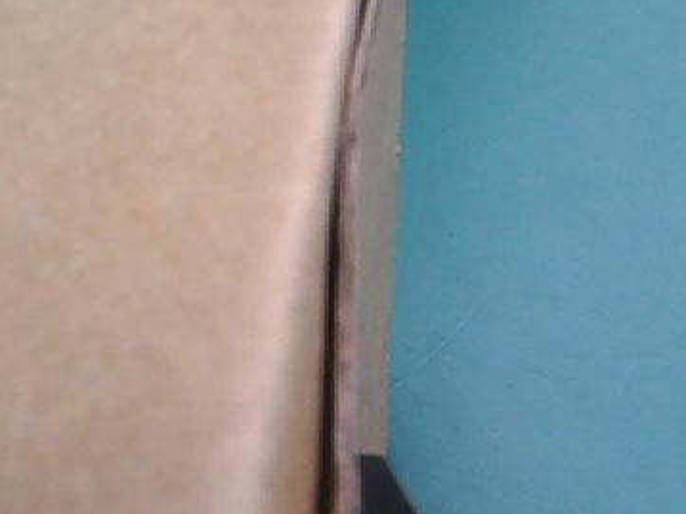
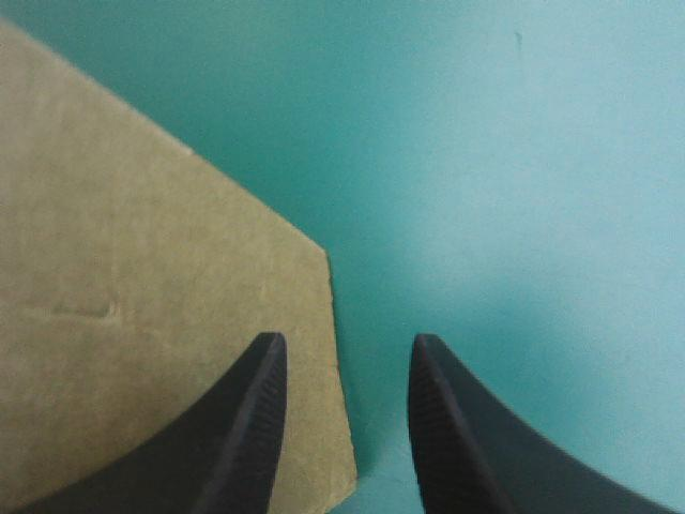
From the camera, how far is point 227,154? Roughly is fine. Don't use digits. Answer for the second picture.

twenty-seven centimetres

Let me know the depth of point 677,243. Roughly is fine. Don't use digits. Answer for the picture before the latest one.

twenty-nine centimetres

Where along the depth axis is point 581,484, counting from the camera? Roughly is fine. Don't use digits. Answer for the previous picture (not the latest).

twenty-six centimetres

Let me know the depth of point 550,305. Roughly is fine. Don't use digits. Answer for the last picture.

twenty-two centimetres

